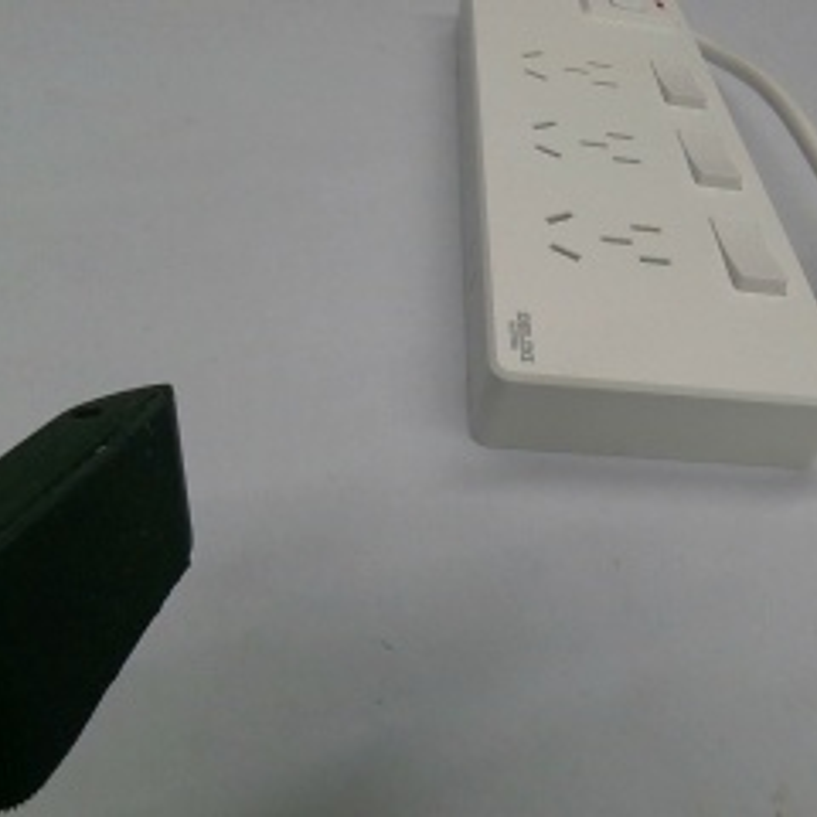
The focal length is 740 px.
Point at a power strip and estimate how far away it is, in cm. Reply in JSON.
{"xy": [655, 352], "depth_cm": 16.5}
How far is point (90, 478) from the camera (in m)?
0.073
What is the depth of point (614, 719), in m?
0.139
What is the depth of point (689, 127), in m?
0.230
